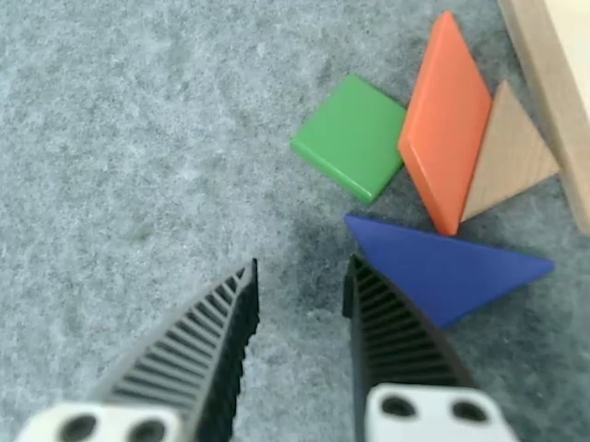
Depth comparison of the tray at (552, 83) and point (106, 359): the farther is point (106, 359).
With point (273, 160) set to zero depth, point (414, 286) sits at -1.1in.
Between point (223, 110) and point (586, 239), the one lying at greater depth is point (223, 110).
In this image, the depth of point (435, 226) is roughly 5.3in.
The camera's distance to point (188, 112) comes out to 6.3in.
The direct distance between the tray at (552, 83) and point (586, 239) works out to 1.9in.
